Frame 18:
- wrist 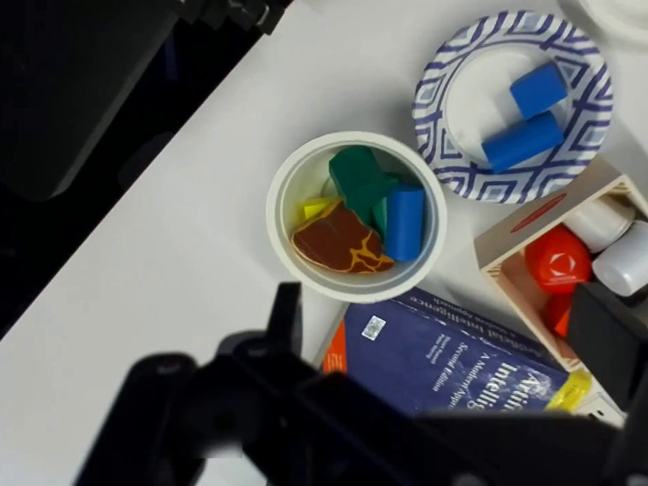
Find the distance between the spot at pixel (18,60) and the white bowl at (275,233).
22 cm
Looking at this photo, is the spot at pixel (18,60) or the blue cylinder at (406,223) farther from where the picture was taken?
the blue cylinder at (406,223)
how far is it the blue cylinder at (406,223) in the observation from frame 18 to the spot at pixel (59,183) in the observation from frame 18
27 cm
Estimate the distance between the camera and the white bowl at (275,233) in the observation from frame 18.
44 cm
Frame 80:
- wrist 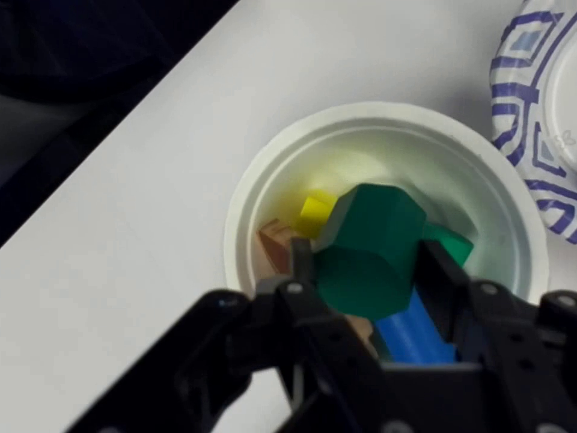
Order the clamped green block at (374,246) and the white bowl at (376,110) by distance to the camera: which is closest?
the clamped green block
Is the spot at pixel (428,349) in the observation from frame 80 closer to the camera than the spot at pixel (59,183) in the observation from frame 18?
yes
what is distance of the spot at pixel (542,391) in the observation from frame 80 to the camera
8 cm
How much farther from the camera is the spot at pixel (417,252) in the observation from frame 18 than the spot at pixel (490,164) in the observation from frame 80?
24 cm
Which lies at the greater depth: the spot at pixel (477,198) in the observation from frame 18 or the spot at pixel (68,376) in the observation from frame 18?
the spot at pixel (68,376) in the observation from frame 18
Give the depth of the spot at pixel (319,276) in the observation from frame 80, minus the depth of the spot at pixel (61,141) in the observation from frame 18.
-17 cm
